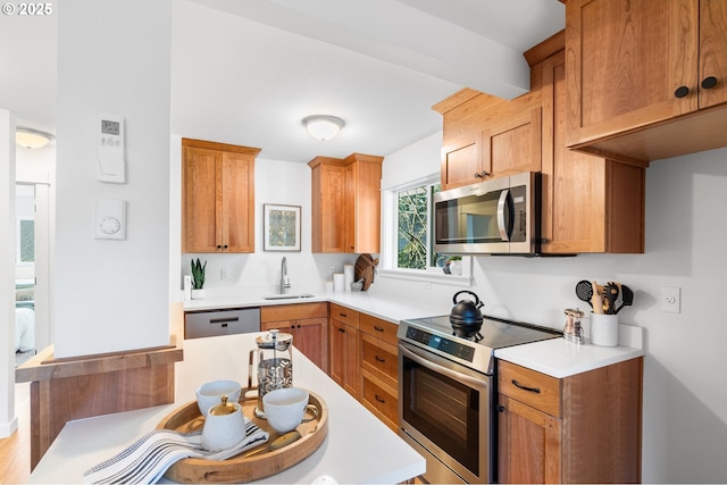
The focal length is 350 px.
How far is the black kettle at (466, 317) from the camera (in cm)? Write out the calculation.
Edges: (466, 290), (466, 339)
Physical span ≈ 28.3 cm
Span in the image = 339 − 290 = 49 px
Distance = focal length × physical span / span in the image = 350 × 28.3 / 49 = 202.1 cm
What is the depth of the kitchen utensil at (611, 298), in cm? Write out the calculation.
Edges: (611, 281), (610, 314)
Physical span ≈ 16.2 cm
Span in the image = √((611 − 610)² + (314 − 281)²) = 33 px
Distance = focal length × physical span / span in the image = 350 × 16.2 / 33 = 171.8 cm
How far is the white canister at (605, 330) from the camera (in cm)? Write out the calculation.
Edges: (604, 314), (604, 346)
Physical span ≈ 16.3 cm
Span in the image = 346 − 314 = 32 px
Distance = focal length × physical span / span in the image = 350 × 16.3 / 32 = 178.3 cm
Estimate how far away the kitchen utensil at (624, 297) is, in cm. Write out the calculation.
Edges: (623, 284), (617, 313)
Physical span ≈ 14.8 cm
Span in the image = √((623 − 617)² + (313 − 284)²) = 30 px
Distance = focal length × physical span / span in the image = 350 × 14.8 / 30 = 172.7 cm
